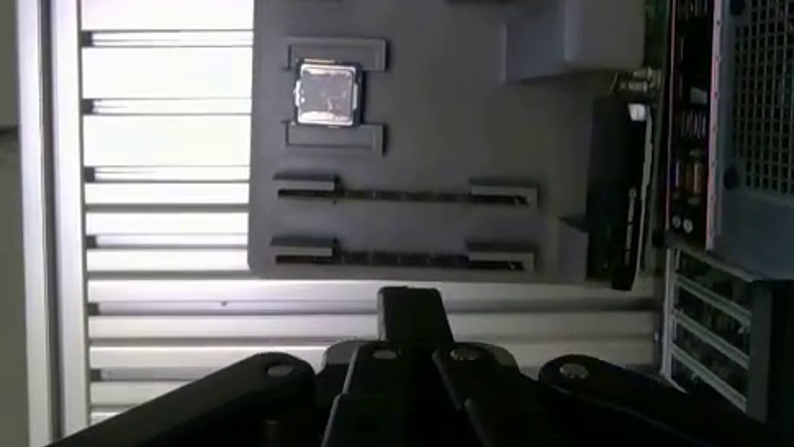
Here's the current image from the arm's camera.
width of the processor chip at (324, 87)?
It measures about 3.5 centimetres.
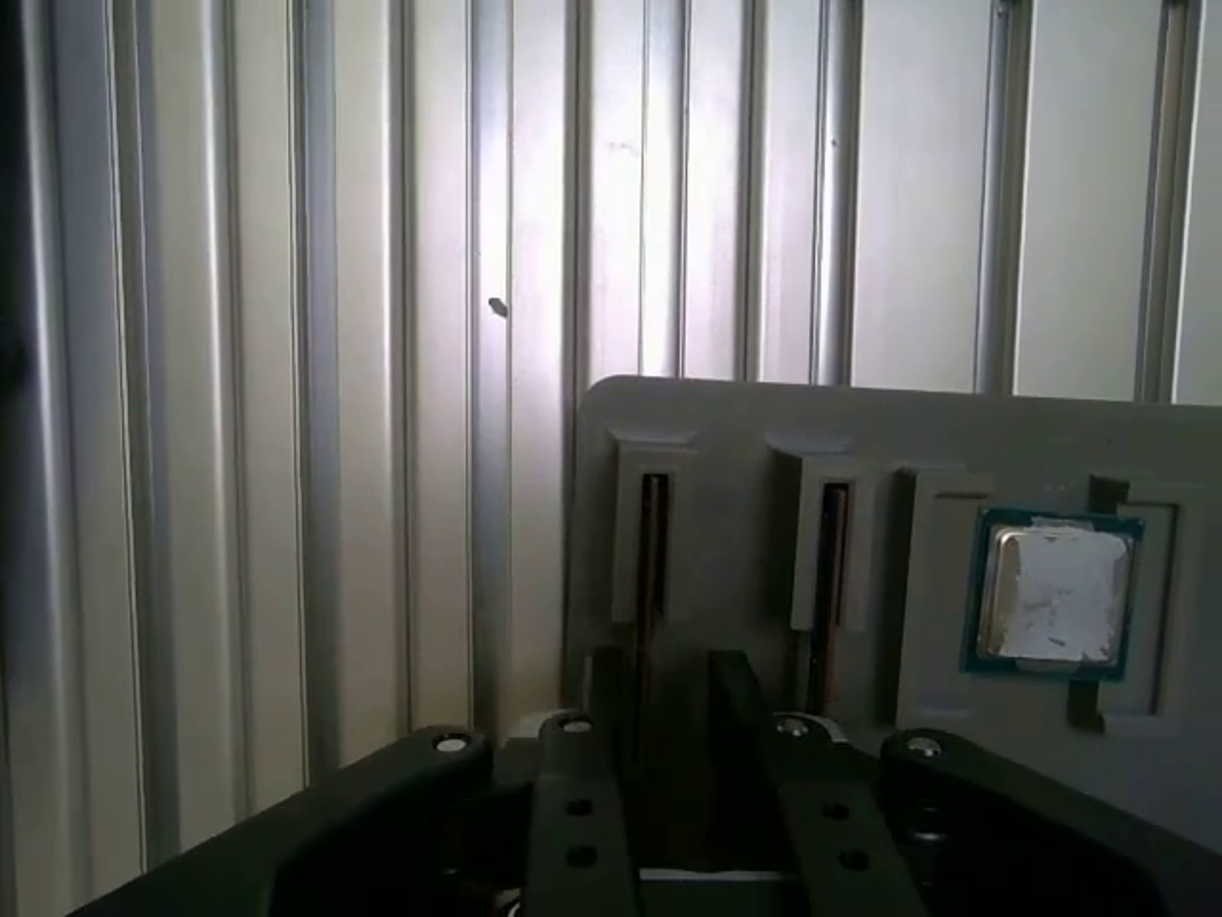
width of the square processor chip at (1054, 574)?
It measures about 3.5 centimetres.
